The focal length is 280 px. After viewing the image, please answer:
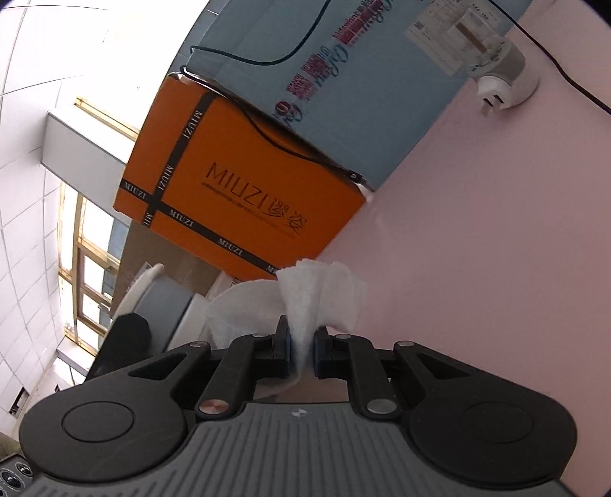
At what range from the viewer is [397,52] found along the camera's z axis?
237 millimetres

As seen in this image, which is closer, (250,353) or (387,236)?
(250,353)

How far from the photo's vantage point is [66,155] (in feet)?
5.08

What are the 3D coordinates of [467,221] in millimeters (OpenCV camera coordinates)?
(115, -23, 165)

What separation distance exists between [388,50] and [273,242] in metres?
0.28

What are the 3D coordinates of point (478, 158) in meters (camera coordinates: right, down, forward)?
(0.142, -0.076, 0.180)

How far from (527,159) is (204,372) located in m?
0.21

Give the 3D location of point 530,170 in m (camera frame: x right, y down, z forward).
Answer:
(0.145, -0.053, 0.126)

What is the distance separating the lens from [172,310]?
5.01 inches

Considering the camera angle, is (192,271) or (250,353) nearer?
(250,353)

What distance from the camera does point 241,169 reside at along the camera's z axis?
316mm

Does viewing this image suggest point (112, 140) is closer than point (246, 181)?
No

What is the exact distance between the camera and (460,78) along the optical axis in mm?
240

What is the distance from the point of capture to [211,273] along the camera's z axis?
47.4 centimetres

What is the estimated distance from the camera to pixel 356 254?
290mm

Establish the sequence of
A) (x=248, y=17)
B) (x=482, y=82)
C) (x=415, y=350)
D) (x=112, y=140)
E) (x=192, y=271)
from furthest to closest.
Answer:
(x=112, y=140), (x=192, y=271), (x=248, y=17), (x=482, y=82), (x=415, y=350)

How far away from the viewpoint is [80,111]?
163.6 centimetres

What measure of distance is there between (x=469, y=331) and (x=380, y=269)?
4.55 inches

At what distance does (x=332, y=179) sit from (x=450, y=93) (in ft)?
0.59

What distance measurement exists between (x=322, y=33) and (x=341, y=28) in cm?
2.2

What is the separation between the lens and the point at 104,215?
251.9cm

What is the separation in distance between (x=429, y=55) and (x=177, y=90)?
0.931 feet

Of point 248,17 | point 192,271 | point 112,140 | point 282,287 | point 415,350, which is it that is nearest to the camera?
point 415,350
